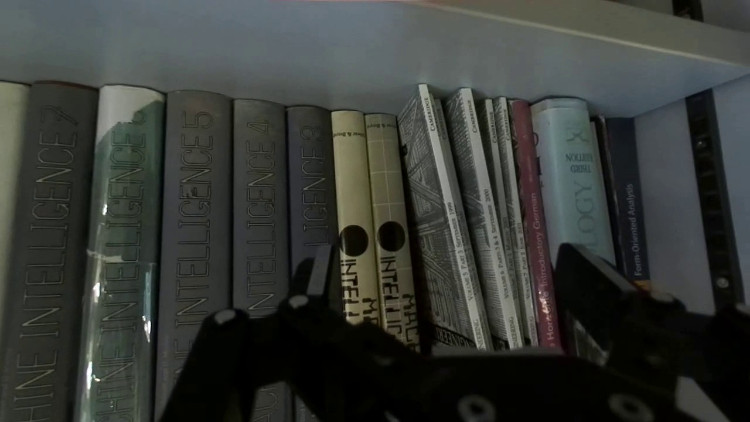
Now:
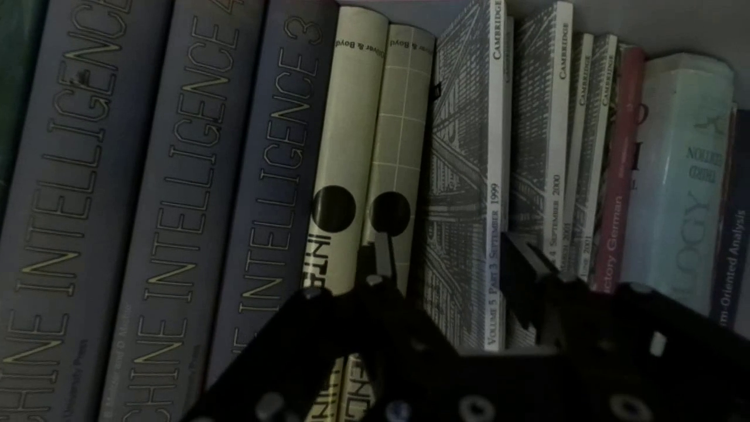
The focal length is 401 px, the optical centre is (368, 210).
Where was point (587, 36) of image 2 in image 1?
[487, 100]
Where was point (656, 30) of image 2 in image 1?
[525, 90]
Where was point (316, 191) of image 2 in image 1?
[340, 231]
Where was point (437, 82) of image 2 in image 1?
[403, 144]
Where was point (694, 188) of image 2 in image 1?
[577, 178]
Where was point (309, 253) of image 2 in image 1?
[343, 273]
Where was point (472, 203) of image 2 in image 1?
[441, 217]
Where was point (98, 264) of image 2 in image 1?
[218, 303]
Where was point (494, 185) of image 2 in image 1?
[449, 203]
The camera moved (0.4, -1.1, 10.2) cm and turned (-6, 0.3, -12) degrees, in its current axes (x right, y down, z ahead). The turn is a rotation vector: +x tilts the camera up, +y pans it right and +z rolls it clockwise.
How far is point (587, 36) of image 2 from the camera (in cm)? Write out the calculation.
Match in image 1: (487, 100)
Lens distortion: small
Without the rotation = (487, 100) rotated by (6, -0.3, 12) degrees = (514, 82)
Parallax in x = 514 - 587 = -73 px
Pixels from centre = 514 - 368 = 146 px
Depth = (focal length * move right - pixels from centre * move ahead) / parallax = (401 * 0.4 - 146 * 10.2) / (-73) = (160.4 - 1489.2) / (-73) = -1328.8 / (-73) = 18.2 cm
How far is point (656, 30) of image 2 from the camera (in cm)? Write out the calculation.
Match in image 1: (525, 90)
Lens distortion: small
Without the rotation = (525, 90) rotated by (6, -0.3, 12) degrees = (554, 80)
Parallax in x = 554 - 656 = -102 px
Pixels from centre = 554 - 368 = 186 px
Depth = (focal length * move right - pixels from centre * move ahead) / parallax = (401 * 0.4 - 186 * 10.2) / (-102) = (160.4 - 1897.2) / (-102) = -1736.8 / (-102) = 17.0 cm
